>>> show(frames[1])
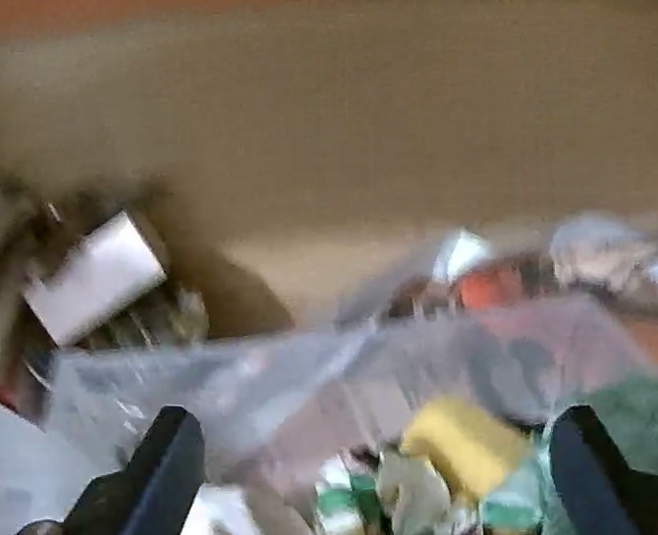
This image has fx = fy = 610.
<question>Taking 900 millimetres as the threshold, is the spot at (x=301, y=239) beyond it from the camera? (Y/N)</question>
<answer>N</answer>
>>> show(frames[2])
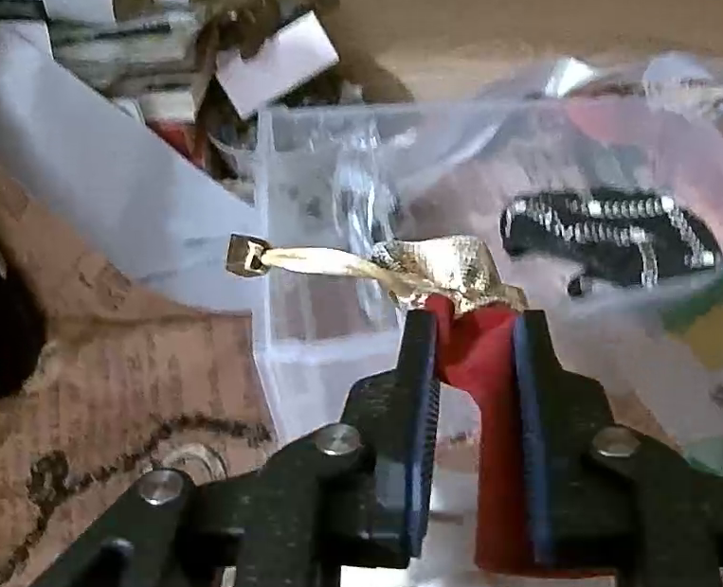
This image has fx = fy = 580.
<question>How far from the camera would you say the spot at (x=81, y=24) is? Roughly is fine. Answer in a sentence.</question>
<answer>The depth is 251 millimetres.</answer>
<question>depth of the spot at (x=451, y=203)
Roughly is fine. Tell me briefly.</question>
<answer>Around 350 millimetres.</answer>
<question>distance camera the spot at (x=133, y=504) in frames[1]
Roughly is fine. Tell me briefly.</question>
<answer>Looks like 89 millimetres.</answer>
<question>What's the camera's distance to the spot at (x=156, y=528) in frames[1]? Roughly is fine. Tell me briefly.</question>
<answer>Approximately 93 millimetres.</answer>
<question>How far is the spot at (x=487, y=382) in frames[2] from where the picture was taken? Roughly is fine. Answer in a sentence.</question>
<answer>It's about 115 millimetres away.</answer>
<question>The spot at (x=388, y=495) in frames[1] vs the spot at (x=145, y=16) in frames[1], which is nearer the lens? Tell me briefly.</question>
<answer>The spot at (x=388, y=495) in frames[1], it seems.</answer>
